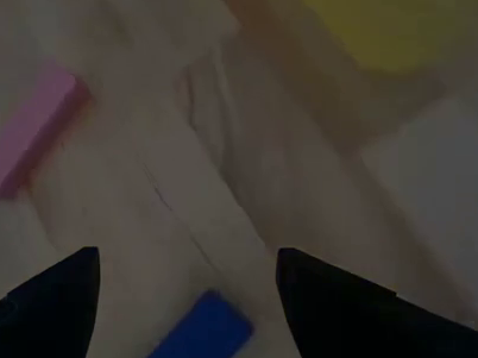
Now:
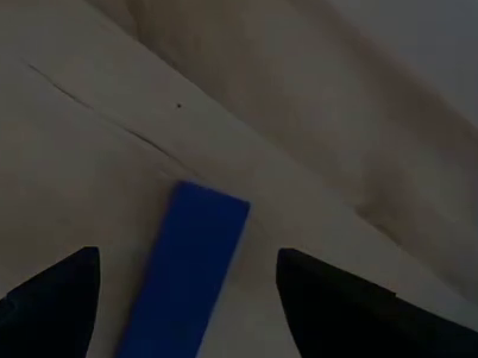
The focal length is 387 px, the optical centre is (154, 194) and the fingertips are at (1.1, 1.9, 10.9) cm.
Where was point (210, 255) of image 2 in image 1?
[204, 352]
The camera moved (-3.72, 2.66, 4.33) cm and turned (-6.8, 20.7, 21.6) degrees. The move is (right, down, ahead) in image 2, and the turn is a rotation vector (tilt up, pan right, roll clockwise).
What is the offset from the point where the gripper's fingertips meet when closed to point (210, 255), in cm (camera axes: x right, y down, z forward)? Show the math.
In image 1: (204, 352)
Lens distortion: small
Corrected for the turn = (204, 352) rotated by (6.8, -20.7, -21.6) degrees = (111, 298)
Parallax in x = 111 - 210 = -99 px
Pixels from centre = 111 - 154 = -43 px
Depth = (focal length * move right - pixels from centre * move ahead) / parallax = (387 * (-3.72) - (-43) * 4.33) / (-99) = (-1439.64 - (-186.19)) / (-99) = -1253.45 / (-99) = 12.7 cm
Right of the camera = (x - centre x) * depth / focal length = (210 - 154) * 12.7 / 387 = 1.8 cm
Down from the camera = (y - centre y) * depth / focal length = (255 - 194) * 12.7 / 387 = 2.0 cm
From the fingertips = (right, down, depth) - fingertips = (1.8, 2.0, 12.7) - (1.1, 1.9, 10.9) = (0.7, 0.1, 1.8) cm
Between the fingers? no
